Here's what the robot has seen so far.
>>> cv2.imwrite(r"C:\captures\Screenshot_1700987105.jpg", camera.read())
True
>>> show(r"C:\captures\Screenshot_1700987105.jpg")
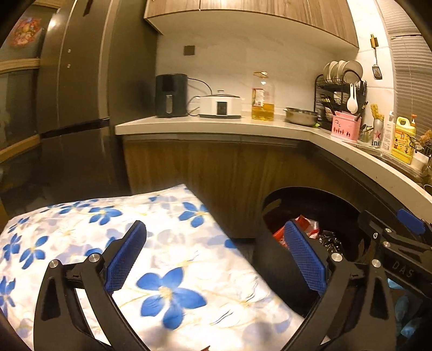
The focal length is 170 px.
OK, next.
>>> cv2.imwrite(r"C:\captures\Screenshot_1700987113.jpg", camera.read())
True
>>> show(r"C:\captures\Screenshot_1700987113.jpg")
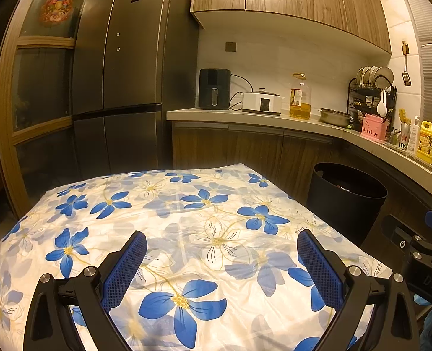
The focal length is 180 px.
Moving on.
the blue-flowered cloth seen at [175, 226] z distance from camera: 30 cm
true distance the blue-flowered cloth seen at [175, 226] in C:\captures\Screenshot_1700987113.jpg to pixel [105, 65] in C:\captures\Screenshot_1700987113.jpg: 101 cm
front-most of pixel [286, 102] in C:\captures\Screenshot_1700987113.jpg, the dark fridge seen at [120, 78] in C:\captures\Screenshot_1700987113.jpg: The dark fridge seen at [120, 78] in C:\captures\Screenshot_1700987113.jpg
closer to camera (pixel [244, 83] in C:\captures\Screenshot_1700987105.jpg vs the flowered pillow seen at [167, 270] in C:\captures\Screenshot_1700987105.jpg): The flowered pillow seen at [167, 270] in C:\captures\Screenshot_1700987105.jpg
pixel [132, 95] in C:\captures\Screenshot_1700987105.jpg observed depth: 83 cm
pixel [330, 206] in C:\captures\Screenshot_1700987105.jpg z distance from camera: 31 cm
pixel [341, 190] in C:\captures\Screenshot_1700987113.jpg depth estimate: 31 cm
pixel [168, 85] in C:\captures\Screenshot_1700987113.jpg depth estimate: 91 cm
